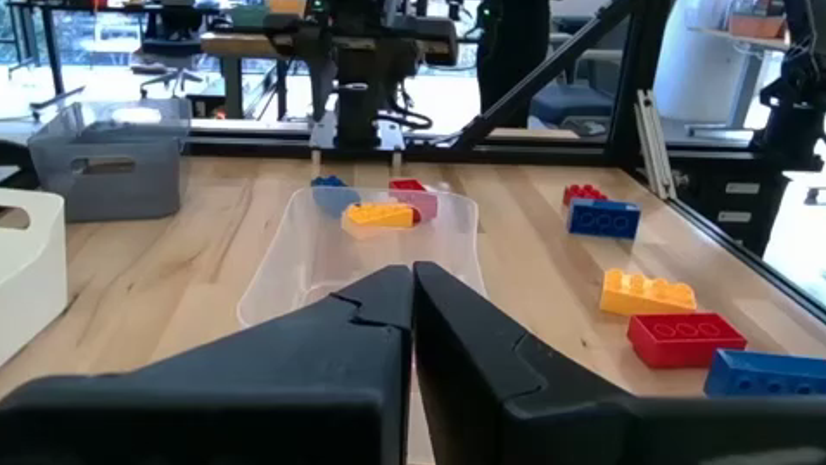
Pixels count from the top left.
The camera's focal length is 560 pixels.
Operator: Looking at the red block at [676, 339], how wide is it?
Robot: 3.6 cm
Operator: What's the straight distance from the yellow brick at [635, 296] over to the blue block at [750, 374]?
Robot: 10.4 cm
